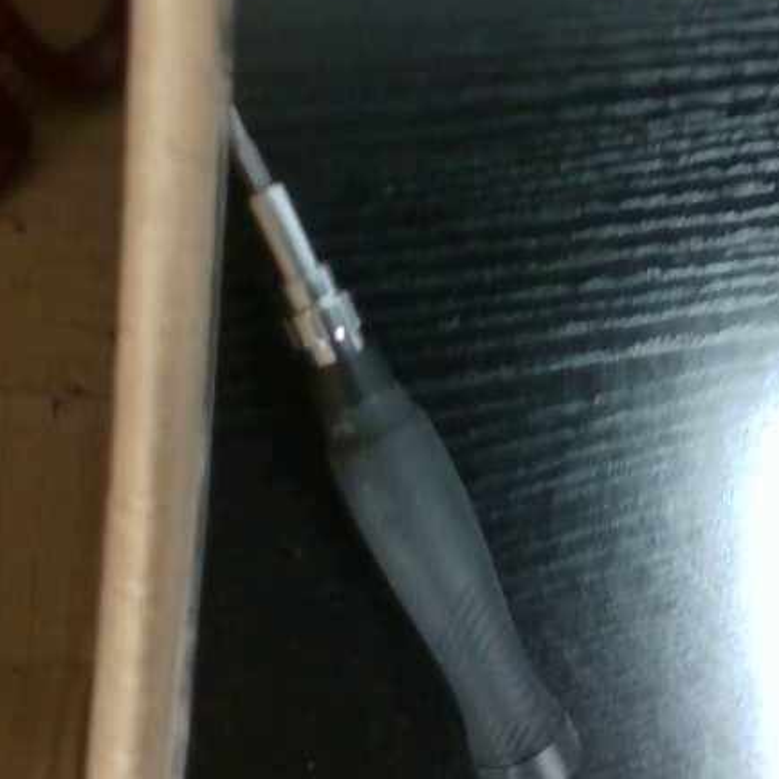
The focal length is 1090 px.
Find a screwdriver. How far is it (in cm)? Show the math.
Location: (384, 471)
Endpoints: (333, 476), (434, 427)
Size in the image = sqrt((434 - 333)^2 + (476 - 427)^2) = 112 px
Actual size ≈ 2.1 cm
Depth = focal length * actual size / size in the image = 1090 * 2.1 / 112 = 20.4 cm
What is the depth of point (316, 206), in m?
0.212
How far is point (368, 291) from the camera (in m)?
0.216
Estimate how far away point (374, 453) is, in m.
0.205
